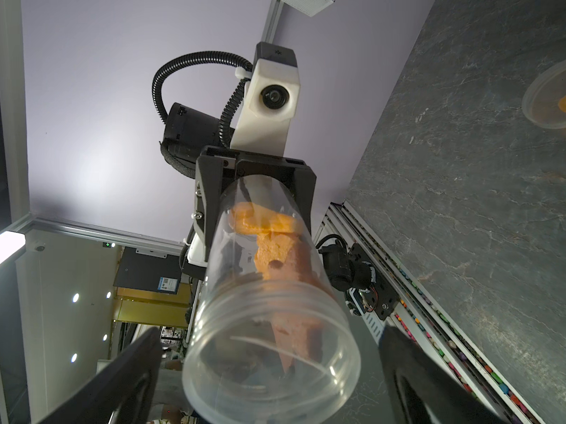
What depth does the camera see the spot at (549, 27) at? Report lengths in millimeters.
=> 375 mm
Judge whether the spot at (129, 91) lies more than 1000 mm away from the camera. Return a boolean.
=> false
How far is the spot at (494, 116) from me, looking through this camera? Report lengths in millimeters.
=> 421 mm
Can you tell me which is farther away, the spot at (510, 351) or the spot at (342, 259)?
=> the spot at (342, 259)
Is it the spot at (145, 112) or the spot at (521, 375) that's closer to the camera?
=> the spot at (521, 375)
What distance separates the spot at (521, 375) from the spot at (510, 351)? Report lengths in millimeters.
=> 25 mm
